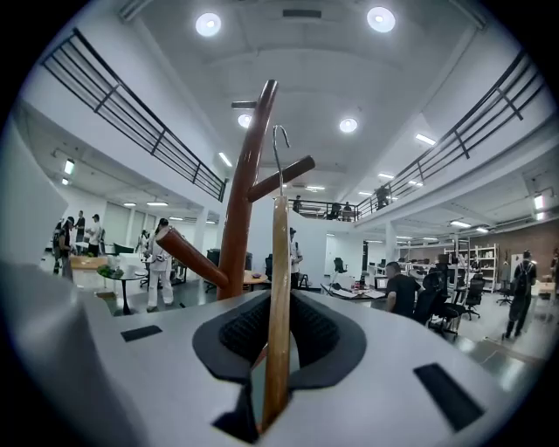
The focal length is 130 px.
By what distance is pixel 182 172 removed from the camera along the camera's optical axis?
123.86 inches

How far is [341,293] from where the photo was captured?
1797mm

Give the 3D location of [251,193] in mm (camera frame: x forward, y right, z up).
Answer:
(158, -39, 38)

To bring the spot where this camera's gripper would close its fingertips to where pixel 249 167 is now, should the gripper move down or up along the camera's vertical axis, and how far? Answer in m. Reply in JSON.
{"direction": "up", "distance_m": 0.130}

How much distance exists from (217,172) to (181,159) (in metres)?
2.107

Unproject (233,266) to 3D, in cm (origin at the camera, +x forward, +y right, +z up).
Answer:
(14.3, -5.7, -4.9)

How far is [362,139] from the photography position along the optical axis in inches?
152.76

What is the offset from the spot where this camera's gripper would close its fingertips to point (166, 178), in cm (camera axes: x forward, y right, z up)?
(247.7, -292.8, 120.7)

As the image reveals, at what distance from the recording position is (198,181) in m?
3.852

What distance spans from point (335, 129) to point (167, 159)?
5362 millimetres

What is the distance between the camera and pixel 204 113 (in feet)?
10.826

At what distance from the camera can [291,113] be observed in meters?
3.675

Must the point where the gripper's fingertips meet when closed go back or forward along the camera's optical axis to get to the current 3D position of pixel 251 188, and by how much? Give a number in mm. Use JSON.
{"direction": "forward", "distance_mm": 53}

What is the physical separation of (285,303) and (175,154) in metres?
4.493

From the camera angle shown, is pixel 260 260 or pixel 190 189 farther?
pixel 260 260

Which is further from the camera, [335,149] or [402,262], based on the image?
[335,149]

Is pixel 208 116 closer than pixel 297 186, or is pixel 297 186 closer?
pixel 208 116

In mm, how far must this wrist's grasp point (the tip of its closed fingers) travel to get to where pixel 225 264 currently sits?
69

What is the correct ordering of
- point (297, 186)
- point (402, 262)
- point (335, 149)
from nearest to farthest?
point (402, 262) → point (335, 149) → point (297, 186)

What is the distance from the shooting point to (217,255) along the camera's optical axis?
3852 mm

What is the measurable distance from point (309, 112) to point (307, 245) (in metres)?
4.598

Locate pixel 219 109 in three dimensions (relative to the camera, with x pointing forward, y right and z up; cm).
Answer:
(332.3, -211.4, 383.5)

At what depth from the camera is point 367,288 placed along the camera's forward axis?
1.980 metres

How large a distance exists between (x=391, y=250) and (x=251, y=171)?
4.717 m

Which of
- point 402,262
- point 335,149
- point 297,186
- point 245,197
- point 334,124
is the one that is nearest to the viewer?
point 245,197

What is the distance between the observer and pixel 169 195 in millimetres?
3145

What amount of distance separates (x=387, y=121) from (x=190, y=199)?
6.653 metres
